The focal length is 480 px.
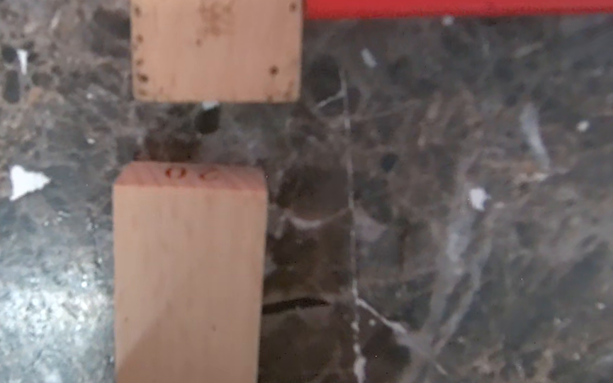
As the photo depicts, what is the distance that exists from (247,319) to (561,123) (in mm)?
61

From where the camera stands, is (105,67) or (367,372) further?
(367,372)

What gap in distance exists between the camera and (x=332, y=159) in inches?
3.55

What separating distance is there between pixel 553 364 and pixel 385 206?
0.043 meters

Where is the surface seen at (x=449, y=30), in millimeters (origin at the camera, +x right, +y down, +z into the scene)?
(22, -25, 86)

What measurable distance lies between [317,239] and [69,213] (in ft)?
0.157

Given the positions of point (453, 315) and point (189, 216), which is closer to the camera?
point (189, 216)

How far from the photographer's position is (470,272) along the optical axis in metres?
0.100

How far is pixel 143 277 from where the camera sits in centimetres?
7.6

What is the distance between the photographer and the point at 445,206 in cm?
9.6

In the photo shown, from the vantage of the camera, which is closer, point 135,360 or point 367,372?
point 135,360

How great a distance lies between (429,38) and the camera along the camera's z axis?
0.086 m

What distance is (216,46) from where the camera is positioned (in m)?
0.067

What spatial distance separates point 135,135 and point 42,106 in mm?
18

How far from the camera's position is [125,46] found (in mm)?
78

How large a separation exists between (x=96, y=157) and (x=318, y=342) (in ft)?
0.180

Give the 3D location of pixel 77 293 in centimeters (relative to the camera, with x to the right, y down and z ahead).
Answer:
(-4.6, 2.0, 9.0)

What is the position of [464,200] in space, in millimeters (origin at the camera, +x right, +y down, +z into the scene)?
(26, 1, 96)

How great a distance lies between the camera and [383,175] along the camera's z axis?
0.303ft

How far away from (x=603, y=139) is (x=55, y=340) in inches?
4.20

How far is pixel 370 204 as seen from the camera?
0.094 metres
